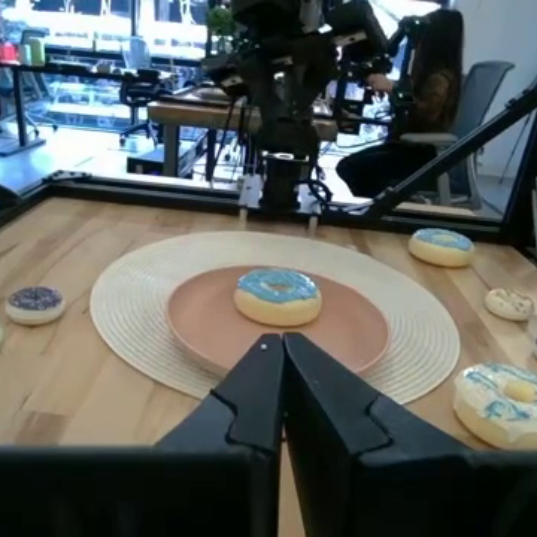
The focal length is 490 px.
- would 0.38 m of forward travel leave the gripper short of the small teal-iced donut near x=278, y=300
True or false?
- False.
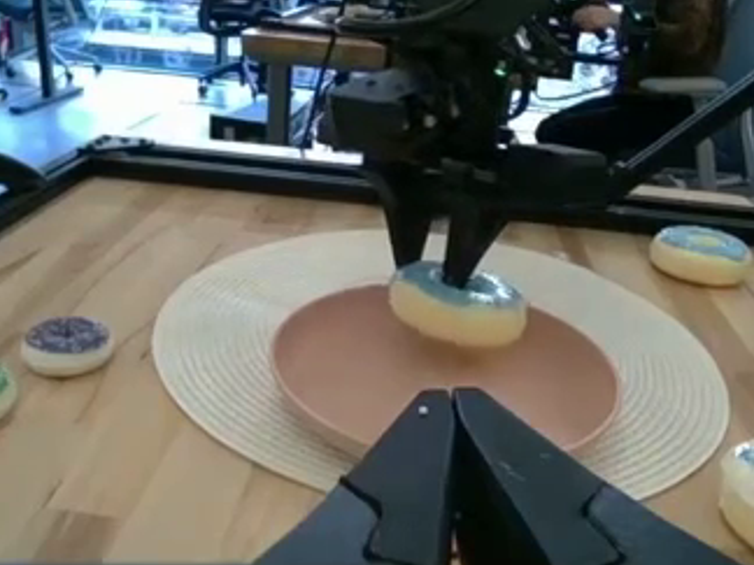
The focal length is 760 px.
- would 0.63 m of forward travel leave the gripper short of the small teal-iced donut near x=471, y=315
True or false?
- False.
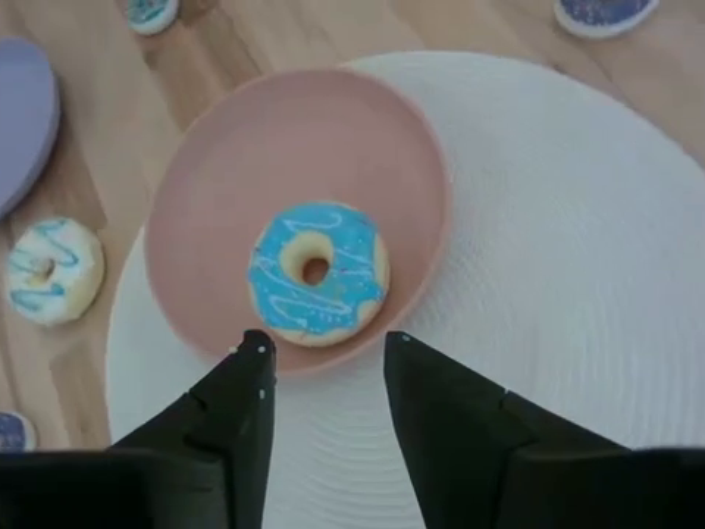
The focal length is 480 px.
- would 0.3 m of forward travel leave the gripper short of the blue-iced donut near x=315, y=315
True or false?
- False.
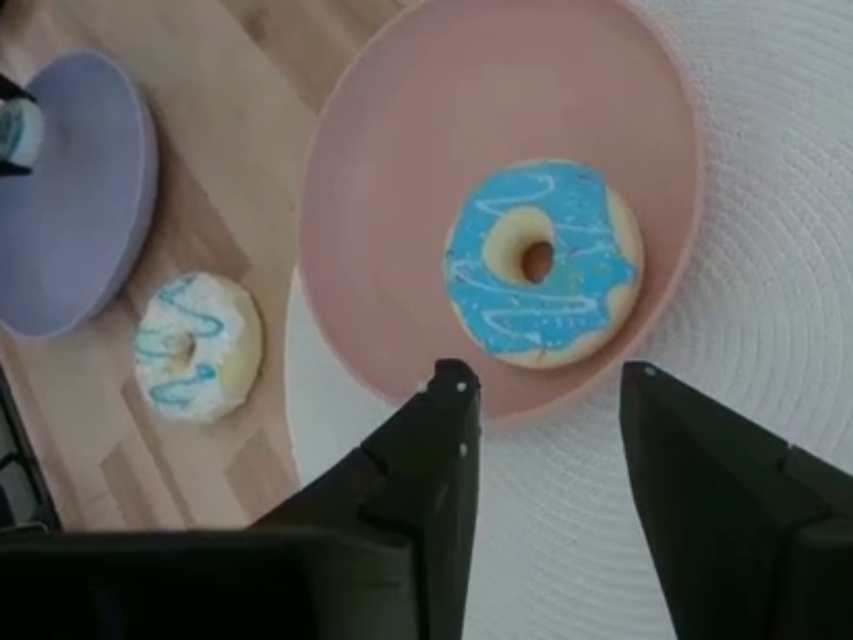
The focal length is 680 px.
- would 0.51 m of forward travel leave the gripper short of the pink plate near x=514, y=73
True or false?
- False.
